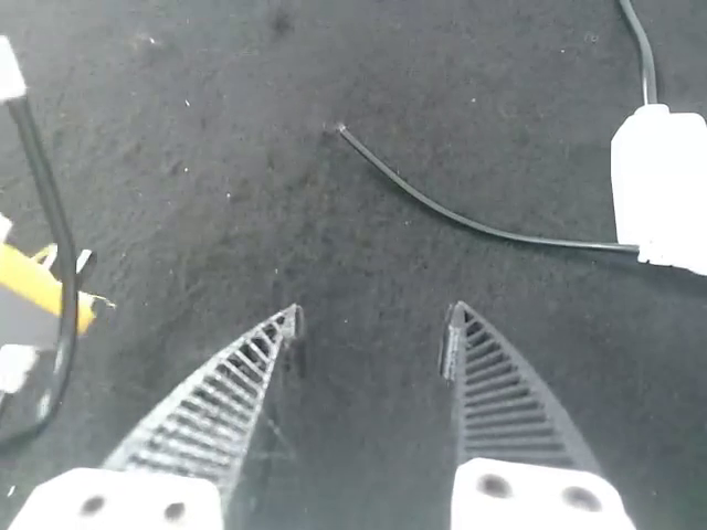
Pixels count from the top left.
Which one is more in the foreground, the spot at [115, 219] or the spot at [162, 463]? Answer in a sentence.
Comparing how far the spot at [115, 219] and the spot at [162, 463] are from the camera, the nearer is the spot at [162, 463].
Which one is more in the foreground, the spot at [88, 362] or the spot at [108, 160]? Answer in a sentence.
Comparing how far the spot at [88, 362] and the spot at [108, 160] are from the camera, the nearer is the spot at [88, 362].
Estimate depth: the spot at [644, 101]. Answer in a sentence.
The depth of the spot at [644, 101] is 0.207 meters.
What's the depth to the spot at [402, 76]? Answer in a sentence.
The distance between the lens and the spot at [402, 76] is 0.236 meters.
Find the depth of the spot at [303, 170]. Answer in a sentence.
The spot at [303, 170] is at a depth of 0.228 meters.
